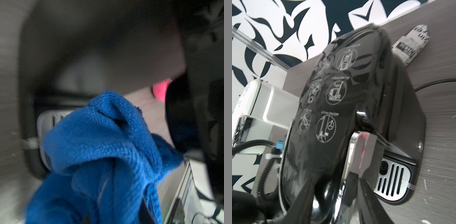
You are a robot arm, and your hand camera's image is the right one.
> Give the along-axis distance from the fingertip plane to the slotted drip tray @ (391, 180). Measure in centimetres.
10.7 centimetres.
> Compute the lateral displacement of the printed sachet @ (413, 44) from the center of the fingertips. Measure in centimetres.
16.5 centimetres right.
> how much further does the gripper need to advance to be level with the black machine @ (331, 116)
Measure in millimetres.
36 millimetres.
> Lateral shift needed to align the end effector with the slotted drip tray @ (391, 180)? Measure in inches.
4.1 inches right.
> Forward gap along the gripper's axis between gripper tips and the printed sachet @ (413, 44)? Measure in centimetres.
26.0 centimetres.
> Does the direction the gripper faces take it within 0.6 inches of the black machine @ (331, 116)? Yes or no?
No.
